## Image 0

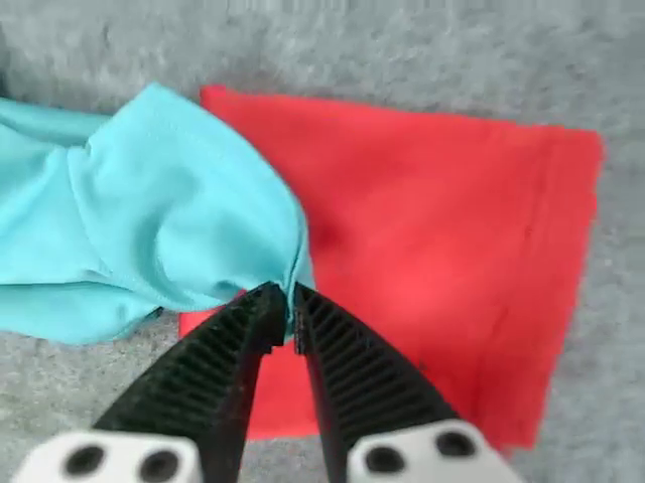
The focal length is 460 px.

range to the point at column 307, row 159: 182 millimeters
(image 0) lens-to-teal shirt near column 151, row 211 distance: 157 millimeters
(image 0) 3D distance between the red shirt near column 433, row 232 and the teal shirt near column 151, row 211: 109 millimeters
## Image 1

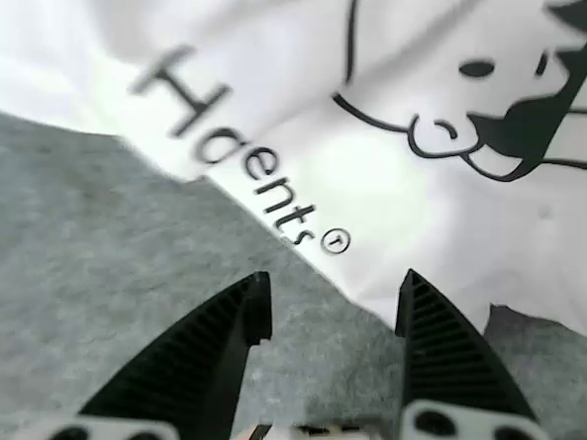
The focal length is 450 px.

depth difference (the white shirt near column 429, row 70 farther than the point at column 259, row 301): 36 millimeters
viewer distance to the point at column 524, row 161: 177 millimeters
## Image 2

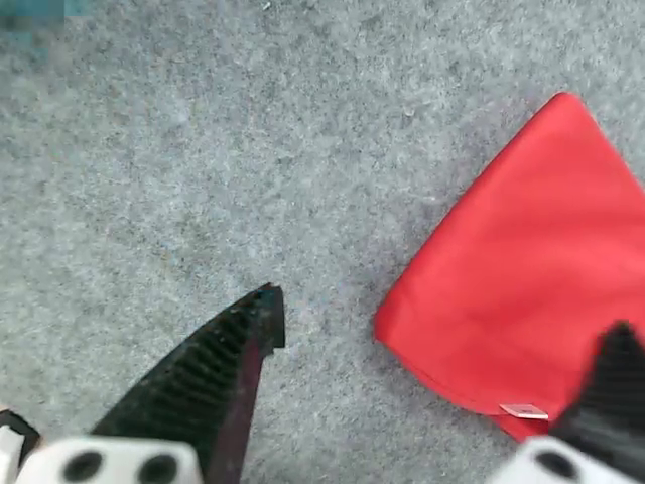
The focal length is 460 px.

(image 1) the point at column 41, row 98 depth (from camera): 158 millimeters
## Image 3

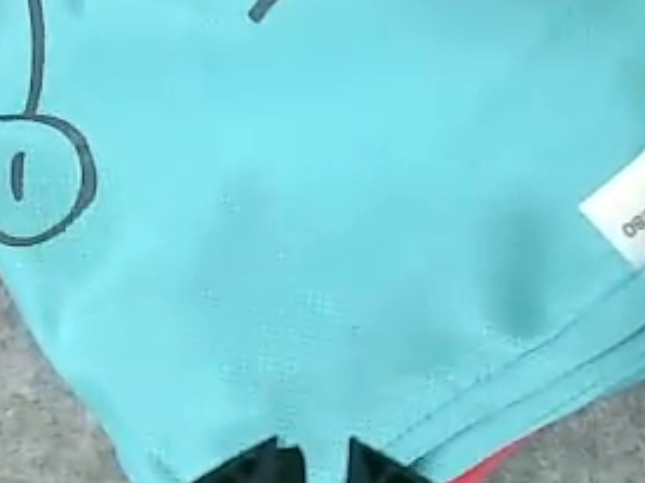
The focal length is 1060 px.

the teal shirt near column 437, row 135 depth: 187 millimeters
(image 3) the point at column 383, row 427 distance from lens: 200 millimeters
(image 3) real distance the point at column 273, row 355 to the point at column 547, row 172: 65 millimeters
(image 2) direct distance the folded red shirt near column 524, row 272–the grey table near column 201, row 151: 154 millimeters
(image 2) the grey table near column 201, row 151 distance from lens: 189 millimeters
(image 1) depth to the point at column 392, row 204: 184 millimeters
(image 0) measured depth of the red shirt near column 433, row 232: 187 millimeters
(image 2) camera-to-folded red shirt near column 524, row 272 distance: 211 millimeters
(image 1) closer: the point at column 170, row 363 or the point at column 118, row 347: The point at column 170, row 363
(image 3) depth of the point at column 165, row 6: 198 millimeters
